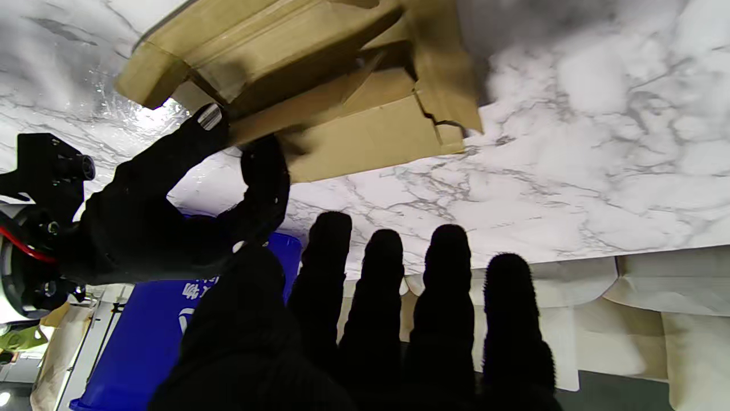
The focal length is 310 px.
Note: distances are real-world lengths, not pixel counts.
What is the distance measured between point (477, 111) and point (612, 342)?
585 mm

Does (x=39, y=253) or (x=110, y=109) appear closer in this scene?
(x=39, y=253)

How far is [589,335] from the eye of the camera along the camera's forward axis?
56.3cm

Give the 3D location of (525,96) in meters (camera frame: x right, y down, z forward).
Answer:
(0.100, -0.073, 0.185)

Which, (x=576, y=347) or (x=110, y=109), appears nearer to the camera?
(x=110, y=109)

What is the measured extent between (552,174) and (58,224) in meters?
0.35

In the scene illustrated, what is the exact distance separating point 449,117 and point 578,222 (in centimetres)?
22.6

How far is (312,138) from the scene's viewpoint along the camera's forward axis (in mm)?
208

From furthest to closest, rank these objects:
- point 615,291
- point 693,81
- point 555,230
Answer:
point 615,291 > point 555,230 > point 693,81

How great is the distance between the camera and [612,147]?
0.21 meters

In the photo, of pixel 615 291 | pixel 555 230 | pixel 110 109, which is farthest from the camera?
pixel 615 291

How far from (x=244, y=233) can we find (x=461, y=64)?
0.537ft

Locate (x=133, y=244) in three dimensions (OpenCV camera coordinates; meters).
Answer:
(-0.130, 0.015, 0.179)

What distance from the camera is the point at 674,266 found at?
51.0 cm

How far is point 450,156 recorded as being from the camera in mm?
248

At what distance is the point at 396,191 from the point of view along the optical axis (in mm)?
309

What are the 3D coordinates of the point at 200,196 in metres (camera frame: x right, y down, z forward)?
(-0.193, -0.026, 0.380)

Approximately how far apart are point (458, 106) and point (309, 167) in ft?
0.38

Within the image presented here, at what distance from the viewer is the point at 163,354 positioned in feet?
1.16

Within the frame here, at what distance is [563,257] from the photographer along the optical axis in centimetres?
41.0

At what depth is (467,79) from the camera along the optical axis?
17.4 cm

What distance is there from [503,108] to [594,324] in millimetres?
568

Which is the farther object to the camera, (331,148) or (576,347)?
(576,347)
